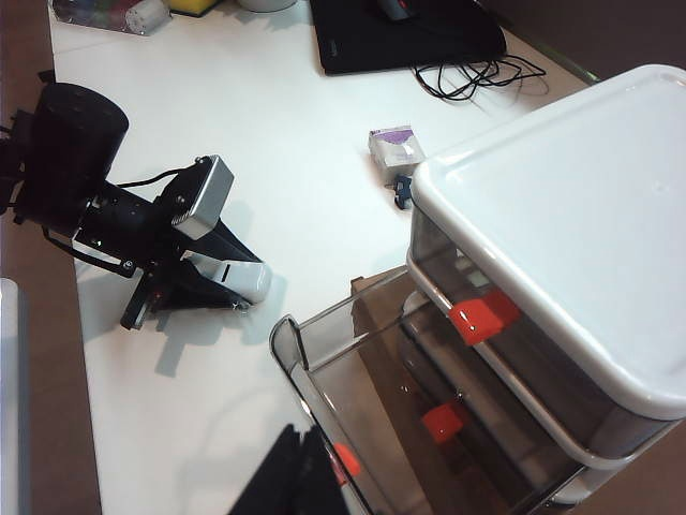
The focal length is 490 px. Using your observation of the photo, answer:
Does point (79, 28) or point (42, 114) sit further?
point (79, 28)

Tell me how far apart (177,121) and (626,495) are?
2.123 feet

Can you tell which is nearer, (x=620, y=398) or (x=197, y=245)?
(x=620, y=398)

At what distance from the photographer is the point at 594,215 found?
190mm

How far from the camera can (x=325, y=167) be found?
601mm

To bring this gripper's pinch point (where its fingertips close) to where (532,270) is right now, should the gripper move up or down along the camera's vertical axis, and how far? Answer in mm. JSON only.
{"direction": "up", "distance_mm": 32}

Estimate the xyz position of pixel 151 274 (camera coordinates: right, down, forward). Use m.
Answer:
(-0.165, 0.015, 0.408)

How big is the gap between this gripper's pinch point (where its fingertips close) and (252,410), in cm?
32.9

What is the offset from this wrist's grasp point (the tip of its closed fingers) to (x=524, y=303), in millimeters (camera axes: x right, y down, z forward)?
(71, -21, 77)

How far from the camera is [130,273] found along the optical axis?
0.408 metres

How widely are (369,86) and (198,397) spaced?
50.3cm

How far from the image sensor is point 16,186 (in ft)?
1.206

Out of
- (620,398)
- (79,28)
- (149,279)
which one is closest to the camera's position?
(620,398)

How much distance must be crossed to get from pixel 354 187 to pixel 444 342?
34.4cm

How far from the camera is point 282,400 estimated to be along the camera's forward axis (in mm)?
408

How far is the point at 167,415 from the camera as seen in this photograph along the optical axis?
404mm

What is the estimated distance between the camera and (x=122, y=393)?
0.419m

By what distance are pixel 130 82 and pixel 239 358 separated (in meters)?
0.531

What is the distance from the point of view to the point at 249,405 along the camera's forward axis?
0.407m

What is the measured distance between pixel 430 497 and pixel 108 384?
0.927 feet

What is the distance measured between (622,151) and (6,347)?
51.4cm

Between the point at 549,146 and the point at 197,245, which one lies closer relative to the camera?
the point at 549,146

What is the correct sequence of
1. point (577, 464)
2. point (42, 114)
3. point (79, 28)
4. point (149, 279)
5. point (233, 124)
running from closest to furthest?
point (577, 464), point (42, 114), point (149, 279), point (233, 124), point (79, 28)

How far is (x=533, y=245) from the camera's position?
182 mm

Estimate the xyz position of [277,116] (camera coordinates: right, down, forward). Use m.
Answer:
(-0.100, -0.193, 0.677)

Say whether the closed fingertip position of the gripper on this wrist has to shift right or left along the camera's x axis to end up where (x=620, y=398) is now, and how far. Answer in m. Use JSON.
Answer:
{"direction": "right", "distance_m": 0.091}

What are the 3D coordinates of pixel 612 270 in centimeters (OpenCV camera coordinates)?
(9.3, 0.5, 17.3)
